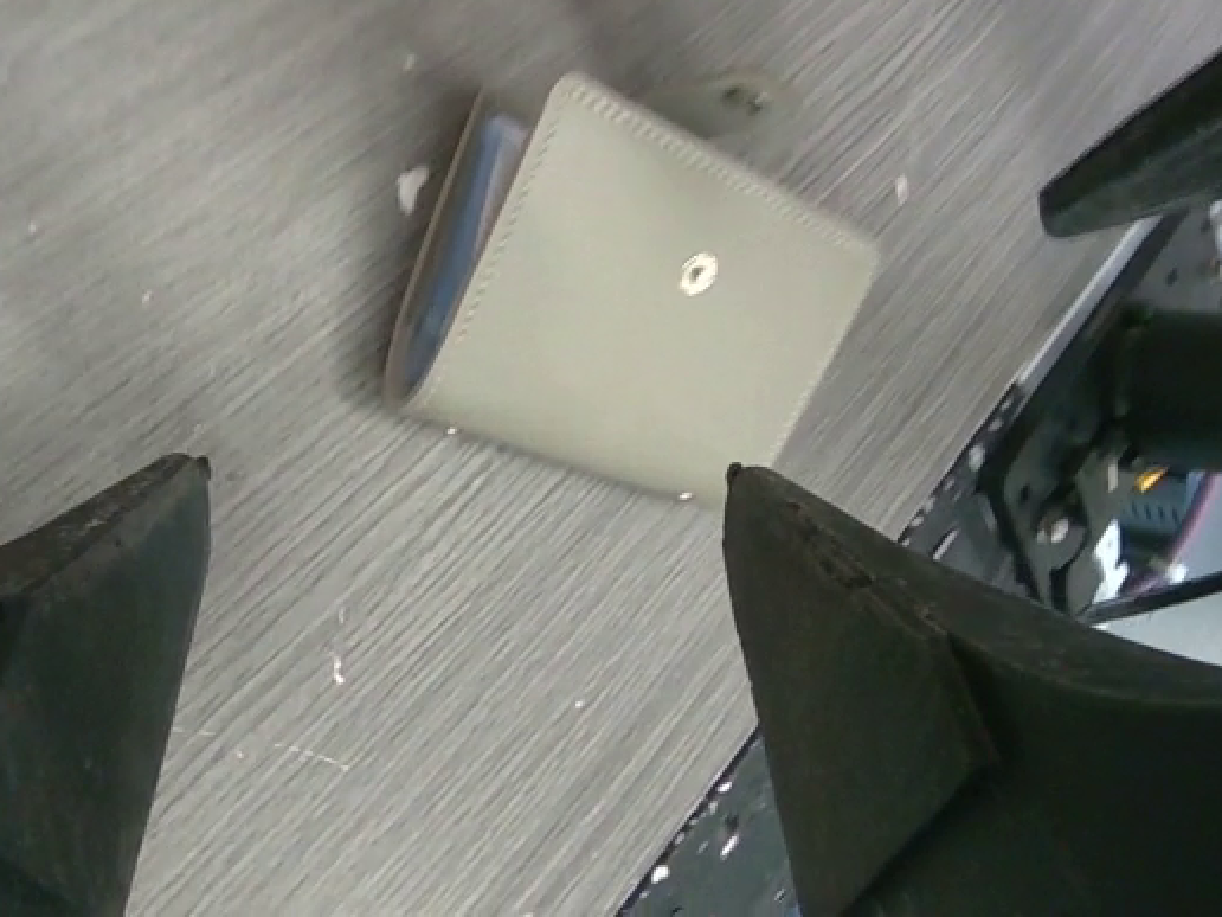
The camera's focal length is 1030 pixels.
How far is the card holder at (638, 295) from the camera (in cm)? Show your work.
Real size ≈ 7.6 cm
Edge pixels: (559, 461), (696, 140)
Size in pixels = √((696 − 559)² + (461 − 140)²) = 349 px
Distance = focal length × real size ÷ size in pixels = 1030 × 7.6 ÷ 349 = 22.4 cm
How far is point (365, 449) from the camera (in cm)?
22.2
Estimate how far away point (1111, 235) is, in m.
0.41
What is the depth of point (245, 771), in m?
0.21
